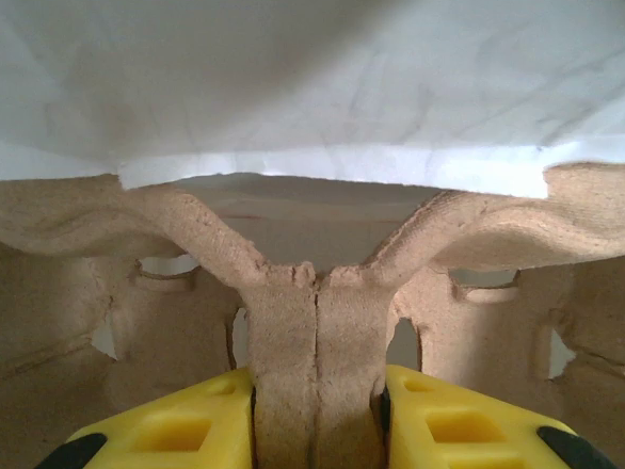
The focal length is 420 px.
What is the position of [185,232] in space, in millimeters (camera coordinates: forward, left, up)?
(71, 22, 0)

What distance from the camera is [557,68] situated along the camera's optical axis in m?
0.054

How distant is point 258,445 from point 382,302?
0.108 ft

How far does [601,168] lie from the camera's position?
69mm

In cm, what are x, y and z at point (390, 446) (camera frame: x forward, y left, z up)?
(7.1, -1.3, -3.6)

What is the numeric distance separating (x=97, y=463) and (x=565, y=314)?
11.8cm

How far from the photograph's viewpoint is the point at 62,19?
0.162 feet

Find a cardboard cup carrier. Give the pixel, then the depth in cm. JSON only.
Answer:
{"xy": [314, 327], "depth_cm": 7.3}

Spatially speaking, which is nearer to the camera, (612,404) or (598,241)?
(598,241)

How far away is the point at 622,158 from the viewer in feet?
0.215

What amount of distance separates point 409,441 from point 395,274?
1.01 inches

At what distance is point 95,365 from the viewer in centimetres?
12.3

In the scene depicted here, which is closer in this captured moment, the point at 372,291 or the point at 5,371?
the point at 372,291

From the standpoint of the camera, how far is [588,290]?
0.375ft

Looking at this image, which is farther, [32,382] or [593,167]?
[32,382]

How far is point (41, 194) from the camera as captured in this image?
0.073m

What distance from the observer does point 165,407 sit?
72 millimetres

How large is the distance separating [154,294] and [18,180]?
0.050 metres
